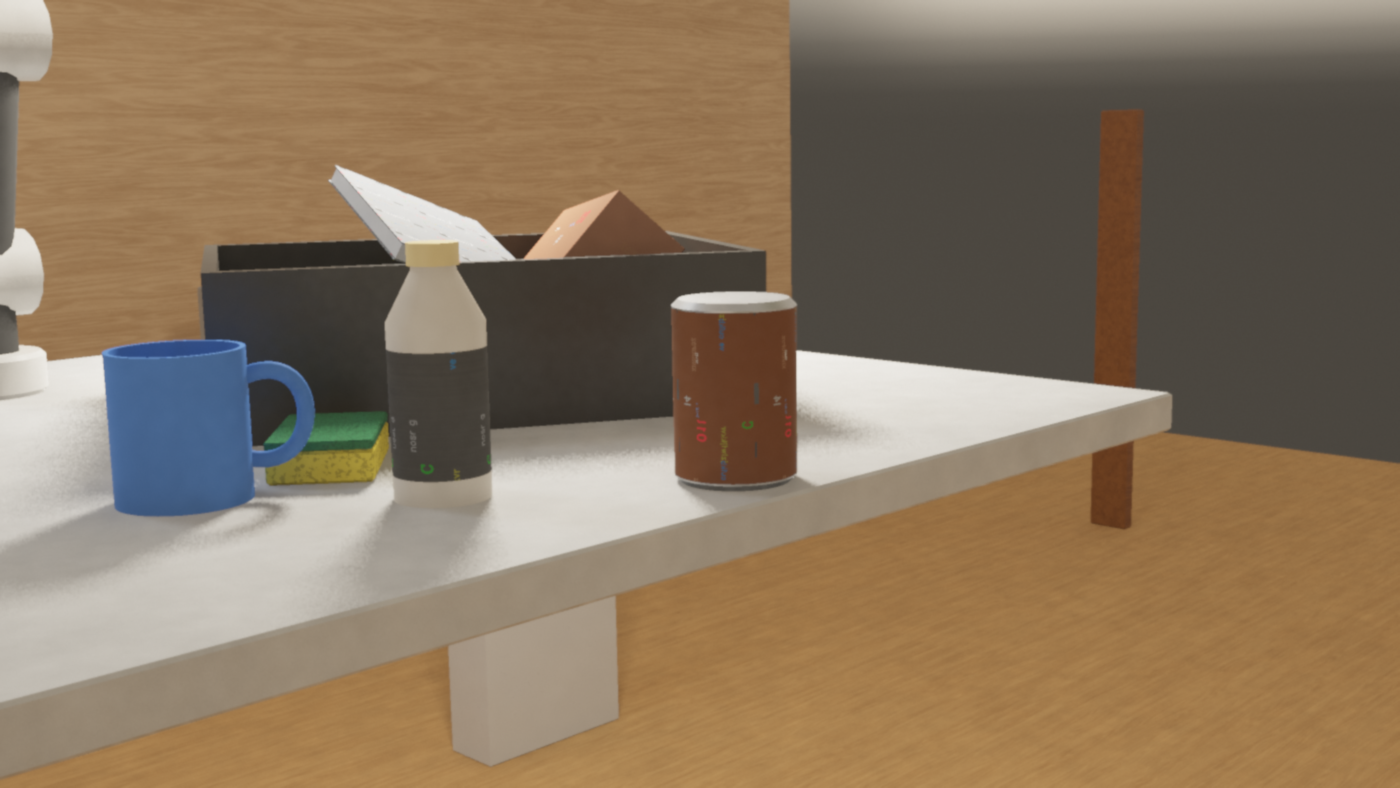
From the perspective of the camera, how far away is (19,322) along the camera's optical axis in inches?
151.62

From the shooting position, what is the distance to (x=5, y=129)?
4.052 ft

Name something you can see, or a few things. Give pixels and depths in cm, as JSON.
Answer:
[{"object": "can", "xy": [735, 390], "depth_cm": 88.7}, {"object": "sponge", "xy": [332, 449], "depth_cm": 93.4}]

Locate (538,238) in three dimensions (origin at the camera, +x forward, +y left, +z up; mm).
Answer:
(1387, 145, 140)

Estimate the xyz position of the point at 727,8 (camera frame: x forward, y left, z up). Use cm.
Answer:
(593.5, -10.6, 148.1)

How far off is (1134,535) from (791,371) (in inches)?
140.00

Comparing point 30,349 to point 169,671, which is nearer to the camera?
point 169,671

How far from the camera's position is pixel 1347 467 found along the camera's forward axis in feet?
16.558

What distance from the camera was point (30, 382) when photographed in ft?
4.214

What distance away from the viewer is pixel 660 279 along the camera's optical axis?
1.125 meters

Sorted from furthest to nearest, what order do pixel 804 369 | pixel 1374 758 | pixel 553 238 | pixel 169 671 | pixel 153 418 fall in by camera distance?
pixel 1374 758, pixel 804 369, pixel 553 238, pixel 153 418, pixel 169 671

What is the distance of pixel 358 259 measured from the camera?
1343 mm

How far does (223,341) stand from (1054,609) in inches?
116.46

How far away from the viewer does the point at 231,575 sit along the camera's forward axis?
74.4cm

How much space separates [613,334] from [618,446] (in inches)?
4.51

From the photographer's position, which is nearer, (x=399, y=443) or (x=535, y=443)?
(x=399, y=443)

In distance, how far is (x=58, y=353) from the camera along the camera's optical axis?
3939 millimetres

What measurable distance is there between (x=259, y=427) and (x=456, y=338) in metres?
0.263
